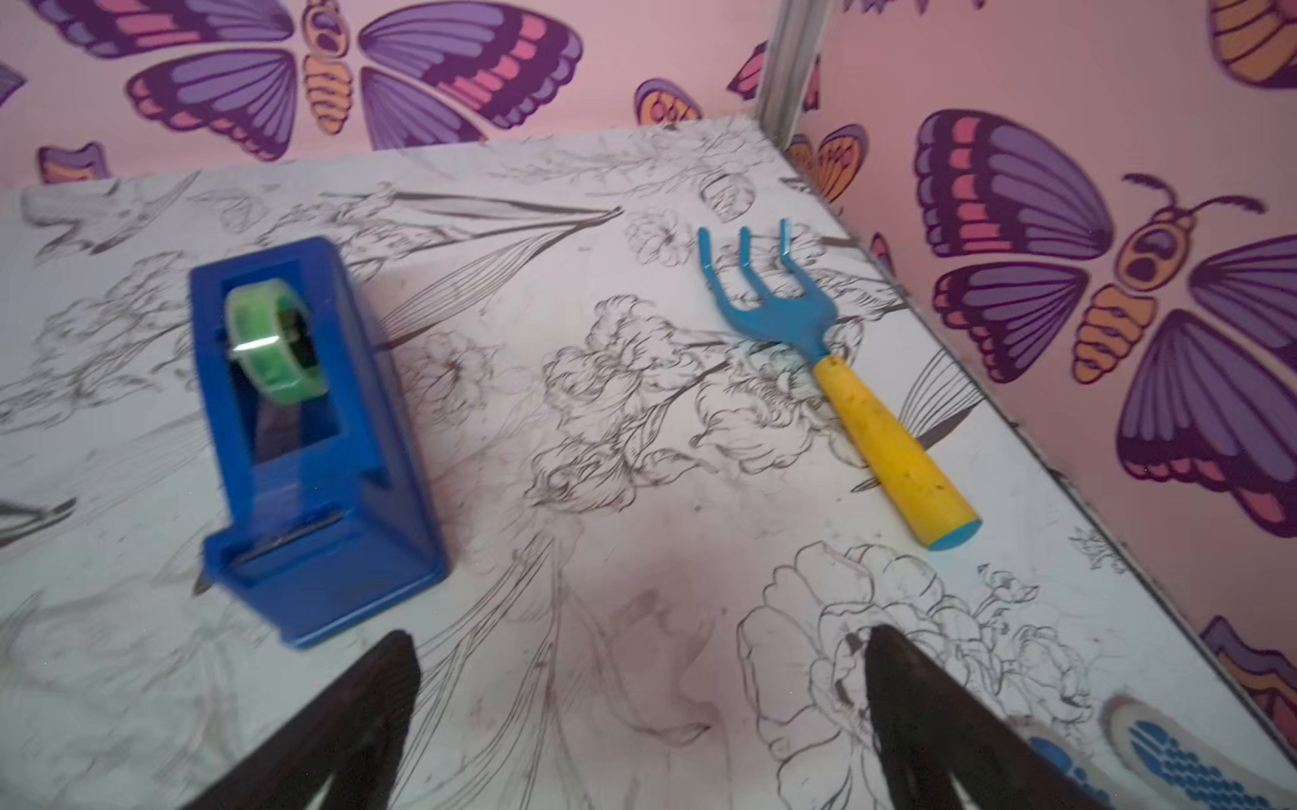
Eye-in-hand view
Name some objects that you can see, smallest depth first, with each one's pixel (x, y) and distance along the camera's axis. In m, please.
1. blue tape dispenser: [334, 525], 0.143 m
2. toy garden fork: [939, 516], 0.195 m

